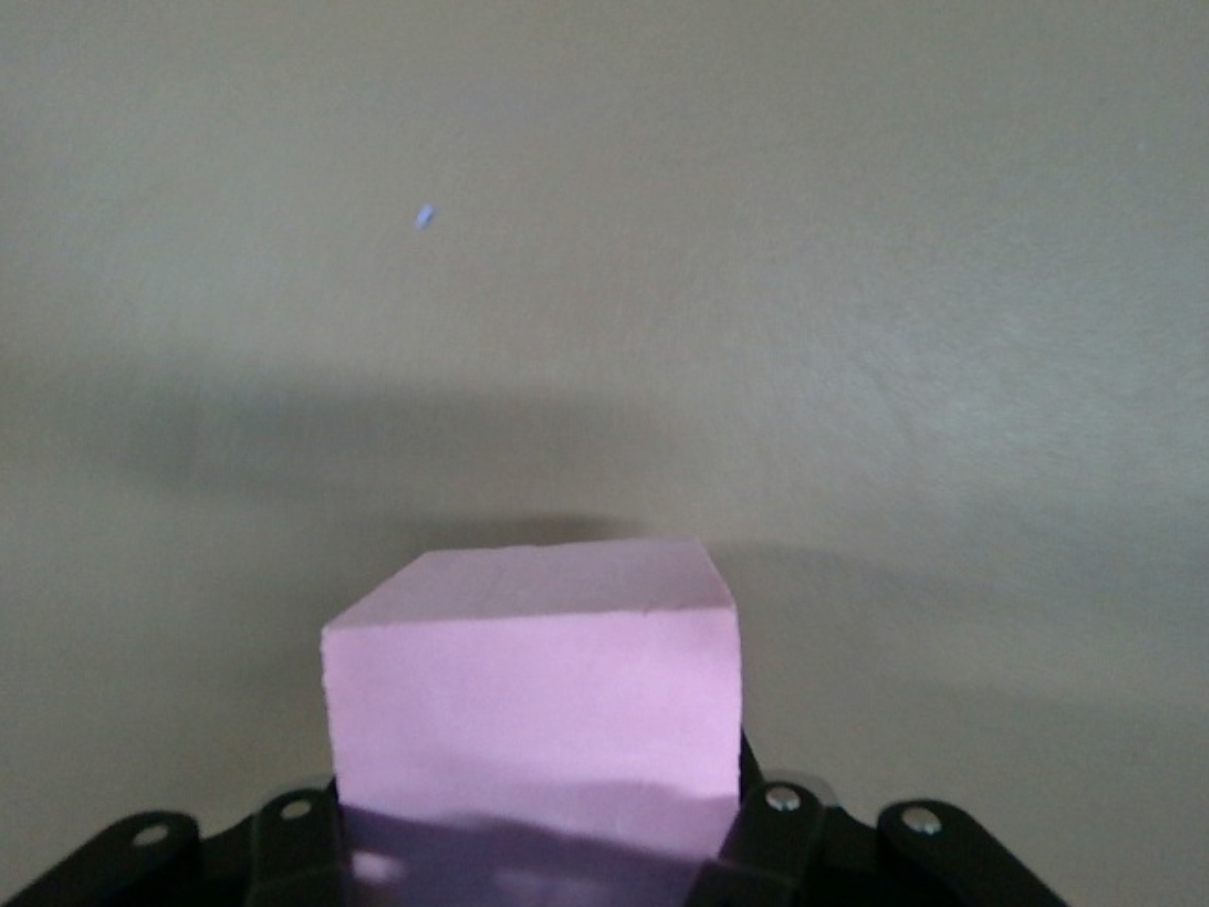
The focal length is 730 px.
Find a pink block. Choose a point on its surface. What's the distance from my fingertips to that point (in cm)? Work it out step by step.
Where the fingertips would meet: pixel (560, 722), depth ≈ 16.4 cm
Pink block: pixel (535, 700), depth ≈ 11.0 cm
Ahead = object depth - fingertip depth = 11.0 - 16.4 = -5.4 cm
Right of the fingertips ≈ 0.0 cm
Down from the fingertips ≈ -2.3 cm
Total distance = √(ahead² + right² + down²) = √((-5.4)² + 0.0² + (-2.3)²) = 5.9 cm
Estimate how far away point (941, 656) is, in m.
0.21
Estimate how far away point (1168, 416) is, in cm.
20.4
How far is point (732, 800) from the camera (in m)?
0.12
